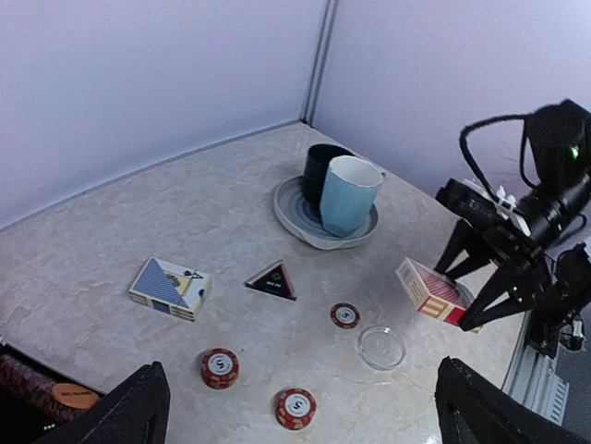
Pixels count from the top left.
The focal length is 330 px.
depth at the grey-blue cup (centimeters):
49.1
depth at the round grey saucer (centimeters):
54.9
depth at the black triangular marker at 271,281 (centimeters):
44.2
